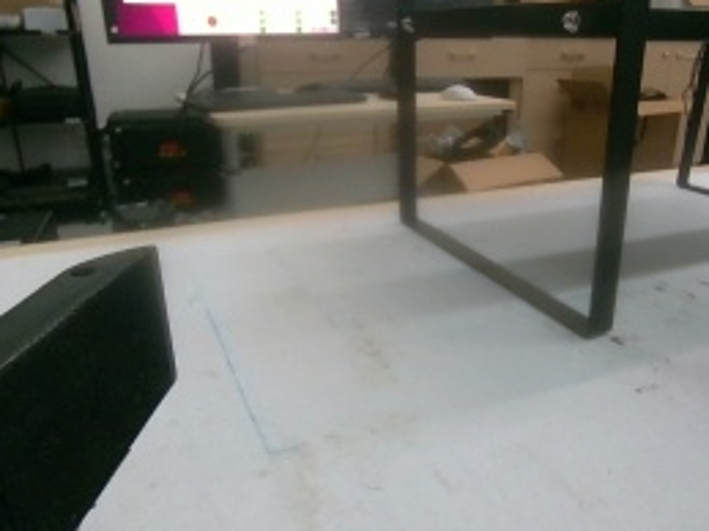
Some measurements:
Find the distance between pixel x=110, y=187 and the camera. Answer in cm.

The depth is 261cm.

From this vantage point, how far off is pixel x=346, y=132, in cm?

I'd estimate 230cm.

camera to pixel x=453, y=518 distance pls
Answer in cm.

Roughly 18cm from the viewpoint.

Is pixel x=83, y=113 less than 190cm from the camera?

no

